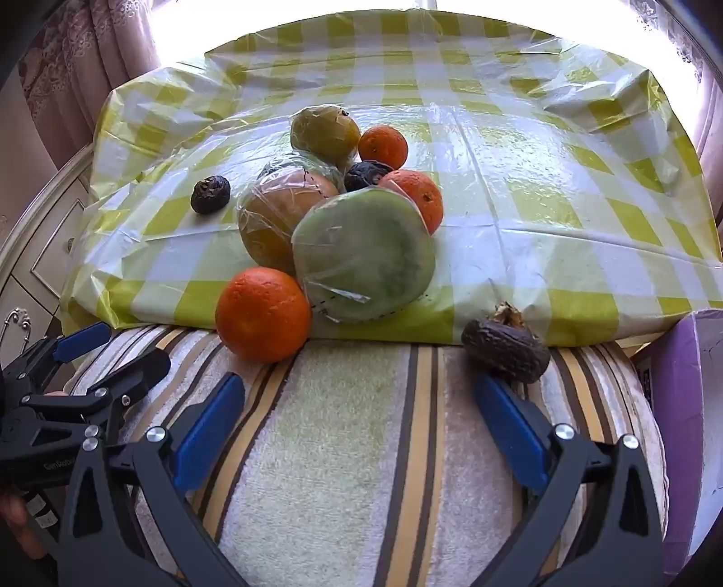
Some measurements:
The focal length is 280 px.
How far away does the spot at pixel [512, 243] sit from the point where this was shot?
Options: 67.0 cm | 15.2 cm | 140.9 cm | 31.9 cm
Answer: 15.2 cm
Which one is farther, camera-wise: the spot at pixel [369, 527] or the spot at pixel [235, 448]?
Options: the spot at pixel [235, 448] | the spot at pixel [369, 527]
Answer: the spot at pixel [235, 448]
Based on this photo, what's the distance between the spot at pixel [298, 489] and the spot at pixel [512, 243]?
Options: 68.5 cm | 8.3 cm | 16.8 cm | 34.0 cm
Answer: 16.8 cm
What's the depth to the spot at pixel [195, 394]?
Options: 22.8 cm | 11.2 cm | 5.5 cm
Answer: 11.2 cm
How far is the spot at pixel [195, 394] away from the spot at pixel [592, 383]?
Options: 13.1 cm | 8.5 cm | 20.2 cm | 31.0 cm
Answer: 20.2 cm
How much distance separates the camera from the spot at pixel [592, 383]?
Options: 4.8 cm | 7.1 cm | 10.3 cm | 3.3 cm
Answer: 10.3 cm
